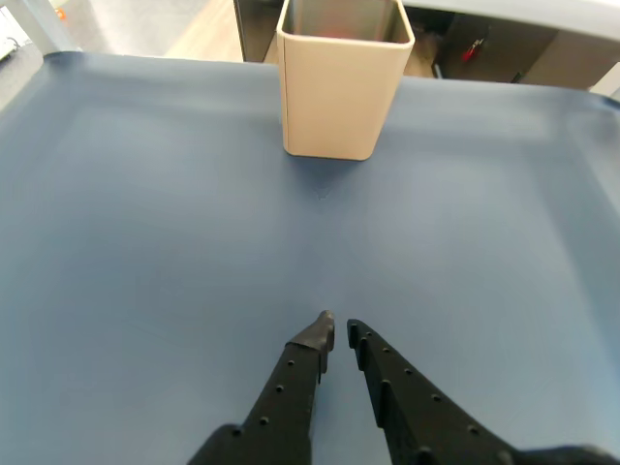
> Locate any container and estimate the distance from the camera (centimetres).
[339, 97], 16 centimetres
